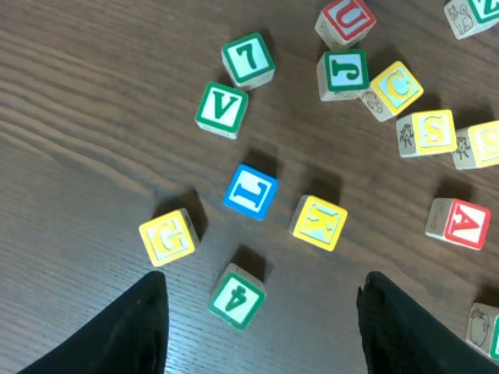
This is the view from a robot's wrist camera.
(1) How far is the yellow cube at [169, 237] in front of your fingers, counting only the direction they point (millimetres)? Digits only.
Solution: 143
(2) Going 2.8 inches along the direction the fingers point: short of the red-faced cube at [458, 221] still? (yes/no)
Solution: Yes
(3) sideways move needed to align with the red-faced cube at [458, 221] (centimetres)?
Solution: 14 to the right
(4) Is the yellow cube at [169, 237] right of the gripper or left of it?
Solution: left
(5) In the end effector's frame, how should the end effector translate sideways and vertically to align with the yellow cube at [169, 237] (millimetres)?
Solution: 61 to the left, 95 down
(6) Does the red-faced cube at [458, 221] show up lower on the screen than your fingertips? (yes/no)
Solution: No
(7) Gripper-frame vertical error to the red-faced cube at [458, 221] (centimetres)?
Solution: 9 down
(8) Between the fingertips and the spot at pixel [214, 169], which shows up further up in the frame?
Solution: The spot at pixel [214, 169]
